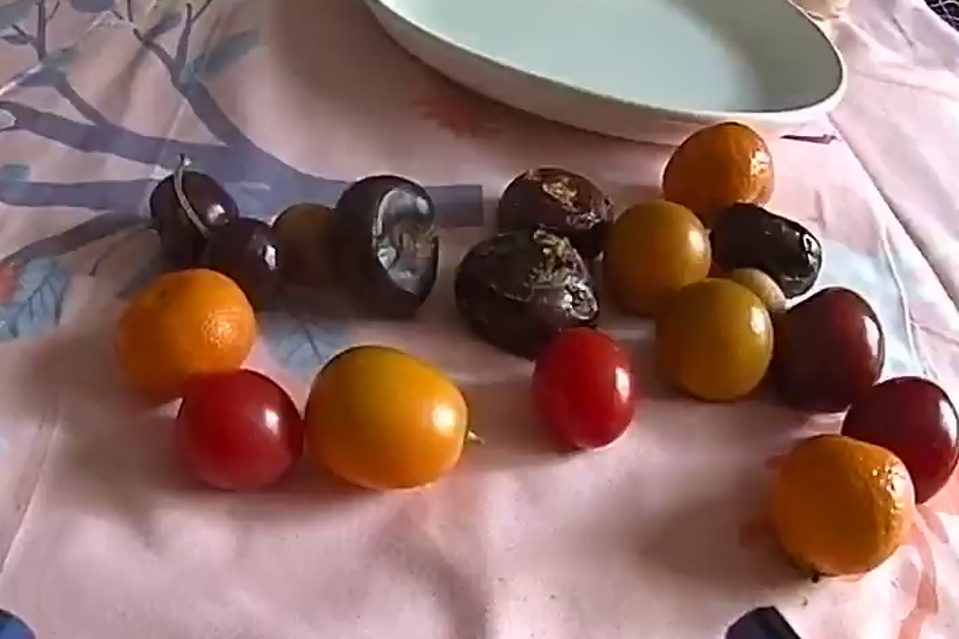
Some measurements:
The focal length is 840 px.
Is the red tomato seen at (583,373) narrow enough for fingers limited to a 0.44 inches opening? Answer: No
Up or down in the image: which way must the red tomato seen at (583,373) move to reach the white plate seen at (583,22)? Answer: Up
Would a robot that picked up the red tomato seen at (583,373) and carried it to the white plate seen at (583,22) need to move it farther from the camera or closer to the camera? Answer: Farther
